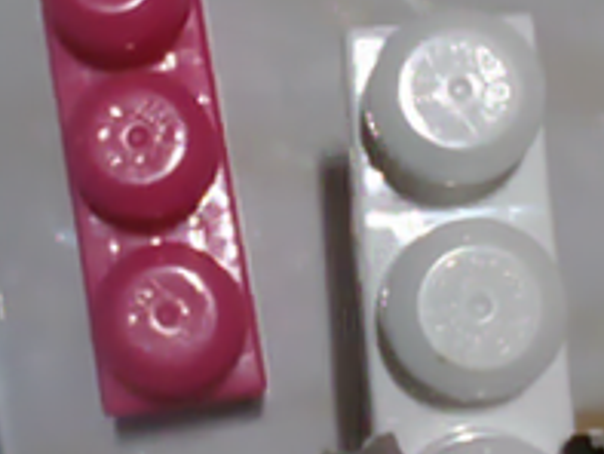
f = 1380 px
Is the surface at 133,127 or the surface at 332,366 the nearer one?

surface at 133,127

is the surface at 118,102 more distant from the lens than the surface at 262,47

no

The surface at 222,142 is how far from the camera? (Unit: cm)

26

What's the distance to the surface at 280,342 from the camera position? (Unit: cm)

30

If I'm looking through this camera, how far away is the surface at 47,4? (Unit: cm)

25

